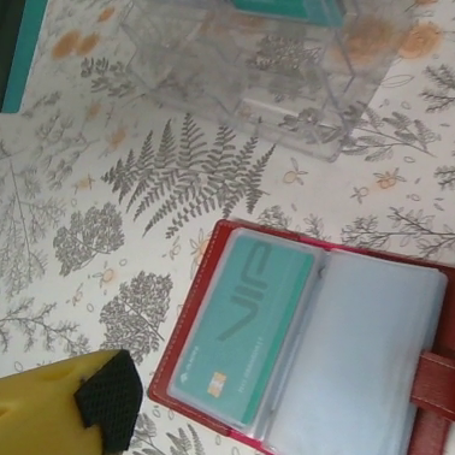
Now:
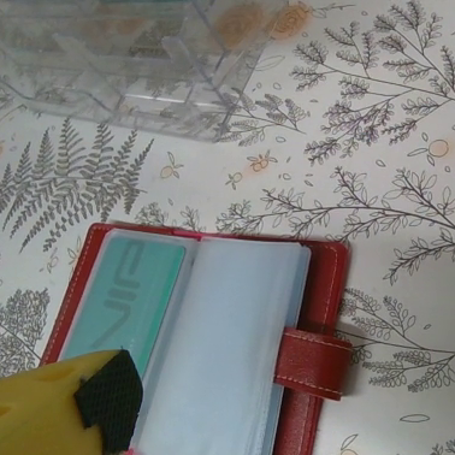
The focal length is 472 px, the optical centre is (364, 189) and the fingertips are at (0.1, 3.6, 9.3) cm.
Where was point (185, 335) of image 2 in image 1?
[314, 342]
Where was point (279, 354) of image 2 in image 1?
[416, 375]
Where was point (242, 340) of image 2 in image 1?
[374, 355]
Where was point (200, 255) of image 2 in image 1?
[330, 266]
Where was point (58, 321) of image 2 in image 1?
[184, 309]
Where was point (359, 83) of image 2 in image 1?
out of view
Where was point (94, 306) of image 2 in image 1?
[221, 299]
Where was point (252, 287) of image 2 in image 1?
[386, 305]
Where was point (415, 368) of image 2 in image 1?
out of view
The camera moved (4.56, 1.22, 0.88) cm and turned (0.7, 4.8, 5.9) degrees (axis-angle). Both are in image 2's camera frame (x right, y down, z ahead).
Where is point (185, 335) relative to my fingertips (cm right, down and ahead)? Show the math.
In image 1: (314, 342)
Lens distortion: small
Corrected for the turn = (314, 342) rotated by (-0.7, -4.8, -5.9) degrees = (290, 357)
Disparity in x = 290 − 185 = 105 px
Pixels from centre = 290 − 364 = -74 px
Depth = (focal length × move right − pixels from centre × move ahead) / disparity = (472 × 4.56 − (-74) × 0.88) / 105 = (2152.32 − (-65.12)) / 105 = 2217.44 / 105 = 21.1 cm
Right of the camera = (x − centre x) × depth / focal length = (185 − 364) × 21.1 / 472 = -8.0 cm
Down from the camera = (y − centre y) × depth / focal length = (335 − 189) × 21.1 / 472 = 6.5 cm
From the fingertips = (right, down, depth) − fingertips = (-8.0, 6.5, 21.1) − (0.1, 3.6, 9.3) = (-8.1, 2.9, 11.8) cm
Would the fingertips close on that exact spot? no
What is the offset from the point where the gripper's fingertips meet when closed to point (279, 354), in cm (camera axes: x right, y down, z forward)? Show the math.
In image 1: (416, 375)
Lens distortion: small
Corrected for the turn = (416, 375) rotated by (-0.7, -4.8, -5.9) degrees = (396, 376)
Disparity in x = 396 − 279 = 117 px
Pixels from centre = 396 − 364 = 32 px
Depth = (focal length × move right − pixels from centre × move ahead) / disparity = (472 × 4.56 − 32 × 0.88) / 117 = (2152.32 − 28.16) / 117 = 2124.16 / 117 = 18.2 cm
Right of the camera = (x − centre x) × depth / focal length = (279 − 364) × 18.2 / 472 = -3.3 cm
Down from the camera = (y − centre y) × depth / focal length = (354 − 189) × 18.2 / 472 = 6.4 cm
From the fingertips = (right, down, depth) − fingertips = (-3.3, 6.4, 18.2) − (0.1, 3.6, 9.3) = (-3.4, 2.8, 8.9) cm
Would the fingertips close on that exact spot? no
